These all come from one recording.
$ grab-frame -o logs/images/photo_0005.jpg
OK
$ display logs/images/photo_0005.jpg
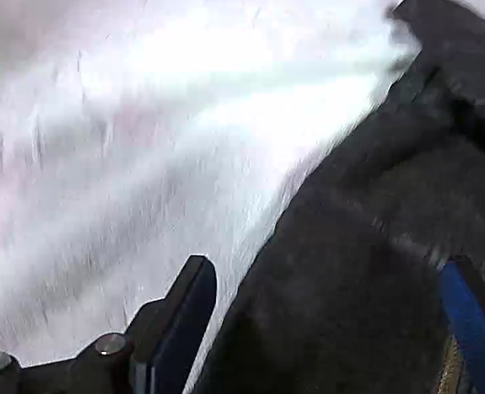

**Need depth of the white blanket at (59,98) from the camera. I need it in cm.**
The white blanket at (59,98) sits about 22.3 centimetres away.

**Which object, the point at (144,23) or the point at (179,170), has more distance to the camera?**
The point at (144,23) is farther.

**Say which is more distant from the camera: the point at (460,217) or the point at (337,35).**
The point at (337,35) is farther.

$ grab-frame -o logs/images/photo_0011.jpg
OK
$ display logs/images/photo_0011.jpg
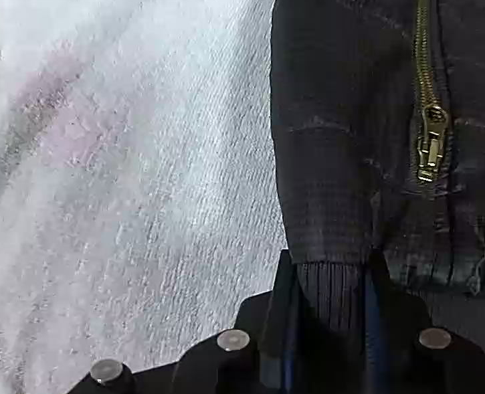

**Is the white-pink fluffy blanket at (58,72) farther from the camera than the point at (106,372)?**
Yes

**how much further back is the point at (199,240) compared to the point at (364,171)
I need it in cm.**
About 2.7 centimetres.

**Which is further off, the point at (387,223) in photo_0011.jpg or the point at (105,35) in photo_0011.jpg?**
The more distant is the point at (105,35) in photo_0011.jpg.

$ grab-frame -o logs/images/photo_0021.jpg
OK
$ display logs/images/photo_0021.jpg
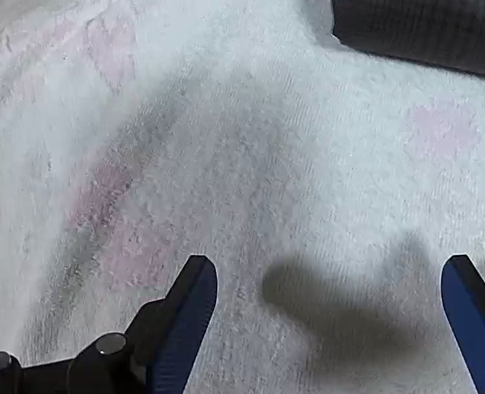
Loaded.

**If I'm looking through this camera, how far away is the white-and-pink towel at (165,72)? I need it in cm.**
Close to 18.2 centimetres.

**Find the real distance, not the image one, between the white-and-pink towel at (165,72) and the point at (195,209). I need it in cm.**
It's about 7.1 centimetres.

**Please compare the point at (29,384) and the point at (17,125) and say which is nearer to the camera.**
Pretty sure it's the point at (29,384).

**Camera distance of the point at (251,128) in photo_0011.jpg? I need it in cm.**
Around 17.4 centimetres.

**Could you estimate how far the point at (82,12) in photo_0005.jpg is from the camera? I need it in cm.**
Estimated at 28.2 centimetres.

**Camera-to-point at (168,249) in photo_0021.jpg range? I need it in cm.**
14.6 centimetres or so.

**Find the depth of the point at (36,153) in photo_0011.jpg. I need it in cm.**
I'd estimate 16.8 centimetres.

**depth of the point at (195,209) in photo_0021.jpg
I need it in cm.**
The depth is 15.0 centimetres.

